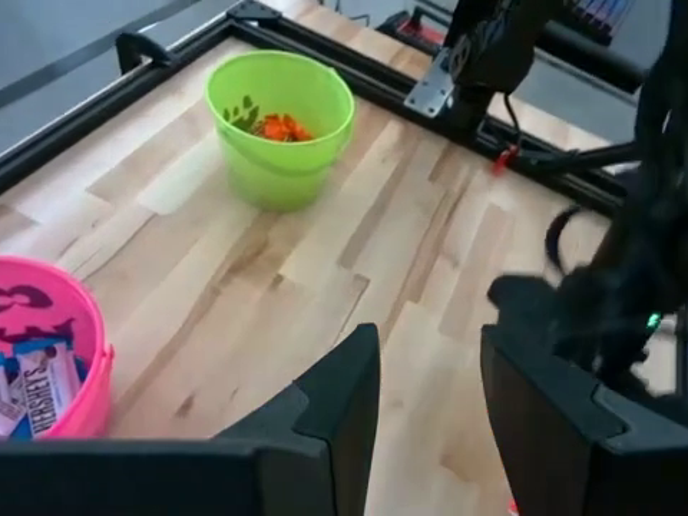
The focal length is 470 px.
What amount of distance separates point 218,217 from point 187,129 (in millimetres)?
141

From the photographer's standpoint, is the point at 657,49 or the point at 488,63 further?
the point at 657,49

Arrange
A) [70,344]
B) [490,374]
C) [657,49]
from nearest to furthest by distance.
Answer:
[490,374] → [70,344] → [657,49]

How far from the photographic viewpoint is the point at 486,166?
2.122 ft

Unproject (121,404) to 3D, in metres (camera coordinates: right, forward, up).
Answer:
(-0.181, 0.395, -0.120)

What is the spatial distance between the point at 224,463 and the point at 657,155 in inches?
11.55

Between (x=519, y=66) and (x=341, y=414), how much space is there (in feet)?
1.977

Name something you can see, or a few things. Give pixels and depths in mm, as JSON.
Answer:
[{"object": "blue-and-white bars", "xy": [6, 381], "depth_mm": 363}]

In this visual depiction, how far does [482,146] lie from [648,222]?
0.420 metres

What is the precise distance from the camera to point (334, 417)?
6.4 centimetres

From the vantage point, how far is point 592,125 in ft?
7.437

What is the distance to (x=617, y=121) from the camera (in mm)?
2348

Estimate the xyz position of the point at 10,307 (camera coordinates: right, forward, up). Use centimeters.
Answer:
(-24.2, 36.1, -3.6)

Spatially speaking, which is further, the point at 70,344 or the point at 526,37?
the point at 526,37

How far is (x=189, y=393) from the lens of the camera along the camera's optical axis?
0.408 m

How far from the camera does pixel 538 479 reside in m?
0.072

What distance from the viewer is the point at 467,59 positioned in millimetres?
595

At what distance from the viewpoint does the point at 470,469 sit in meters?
0.404
